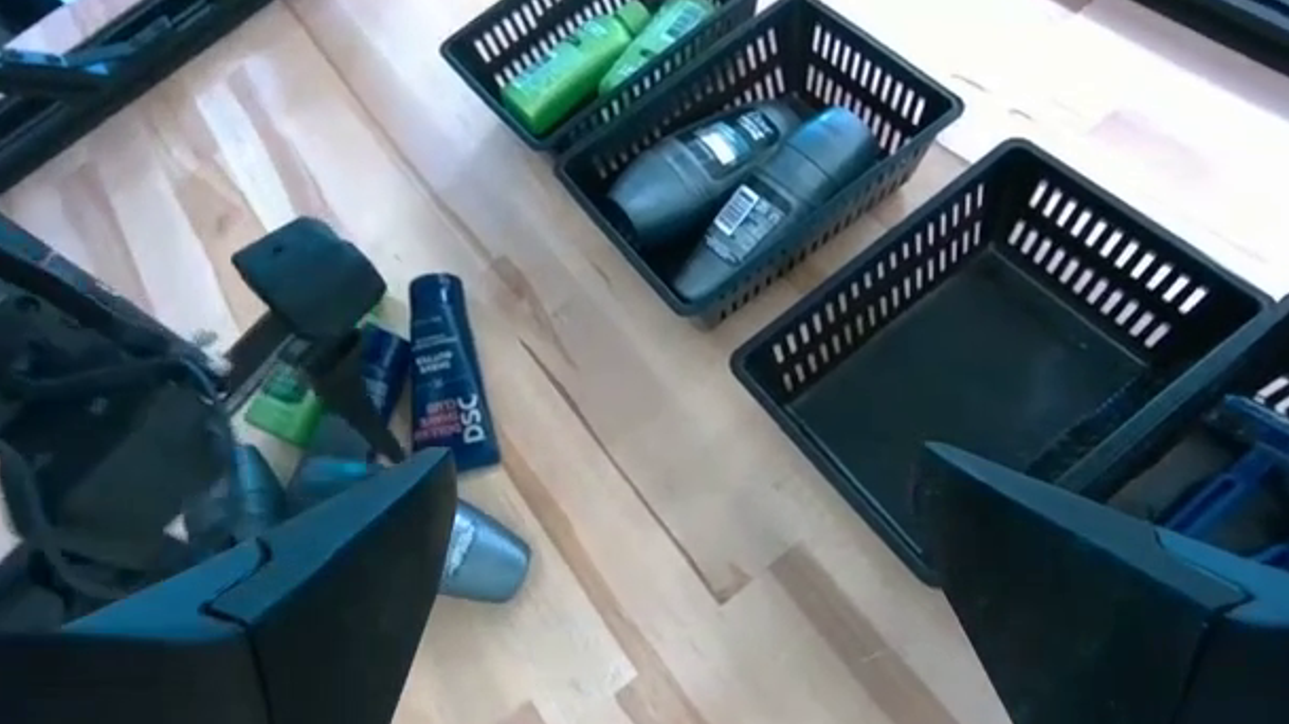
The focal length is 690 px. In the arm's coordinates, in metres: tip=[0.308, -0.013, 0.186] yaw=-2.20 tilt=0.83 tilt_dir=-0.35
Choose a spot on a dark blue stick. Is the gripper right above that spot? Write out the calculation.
Dark blue stick: at (445, 392)
Spot straight below the gripper: (798, 606)
Gap right in the image ≈ -0.161 m
Gap up in the image ≈ 0.103 m
Image right, in the arm's axes = (cos(yaw), sin(yaw)) = (cos(-2.20), sin(-2.20)) = (-0.589, -0.808)
Image up, in the arm's axes = (-sin(yaw), cos(yaw)) = (0.808, -0.589)
Move = gap right × image right + gap up × image up = -0.161 × (-0.589, -0.808) + 0.103 × (0.808, -0.589) = (0.178, 0.069) m
New position = tip + move = (0.308, -0.013) + (0.178, 0.069) = (0.486, 0.056) m
Distance to move = √(0.178² + 0.069²) = 0.191 m
Lined up (within 0.02 m)? 0.191 ≥ 0.02, so no
